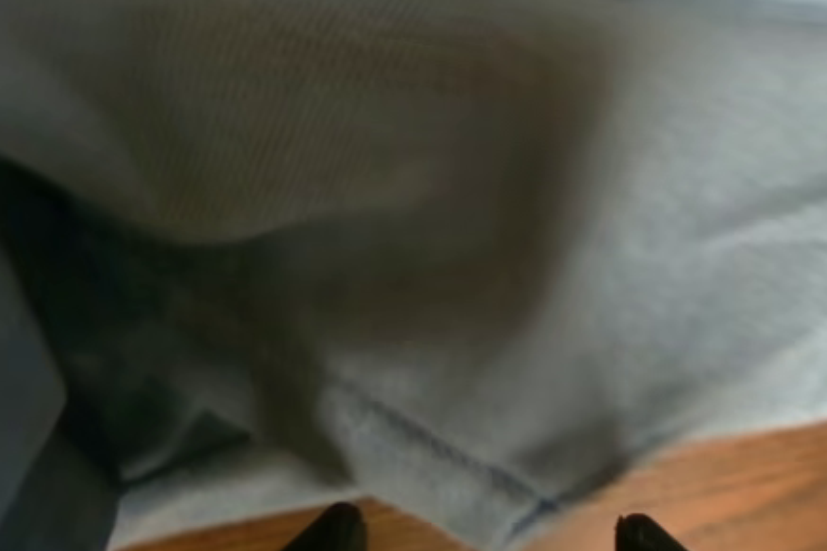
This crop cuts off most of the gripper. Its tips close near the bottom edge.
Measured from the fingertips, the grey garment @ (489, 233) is 5 centimeters away.
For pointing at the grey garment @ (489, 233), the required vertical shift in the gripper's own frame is up.
